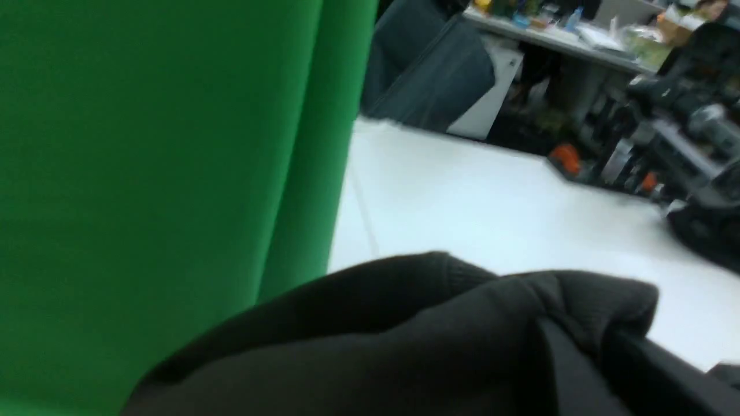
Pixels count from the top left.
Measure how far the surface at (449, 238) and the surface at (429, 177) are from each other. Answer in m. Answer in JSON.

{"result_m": 0.154}

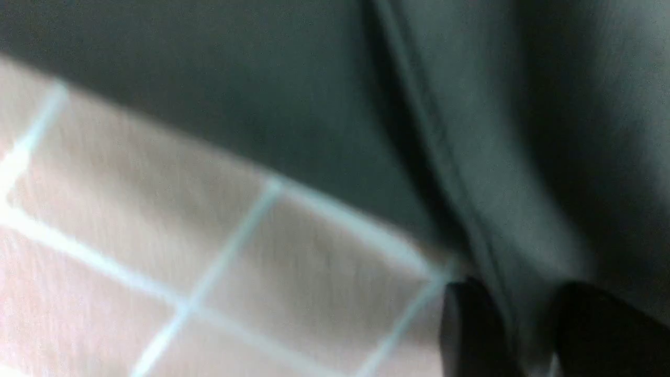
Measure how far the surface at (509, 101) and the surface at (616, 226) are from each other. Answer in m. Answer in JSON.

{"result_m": 0.043}

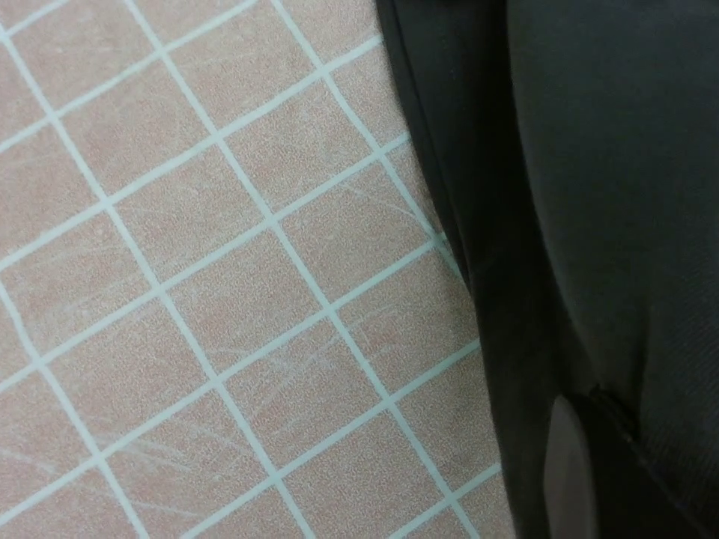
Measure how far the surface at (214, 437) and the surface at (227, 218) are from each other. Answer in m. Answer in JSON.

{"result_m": 0.081}

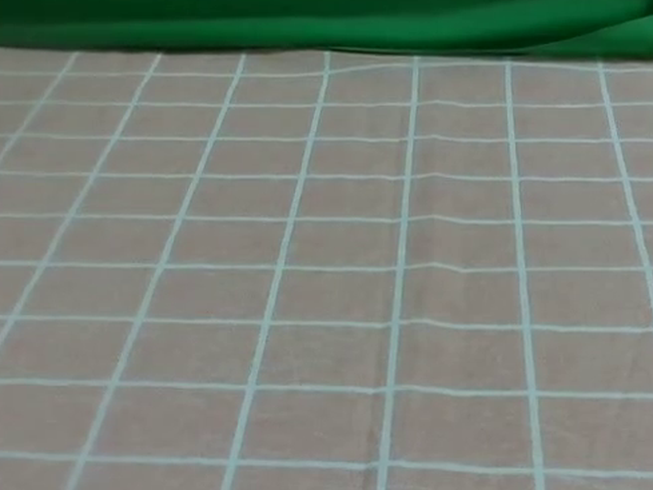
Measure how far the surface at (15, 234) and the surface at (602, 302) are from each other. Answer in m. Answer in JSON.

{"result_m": 0.245}

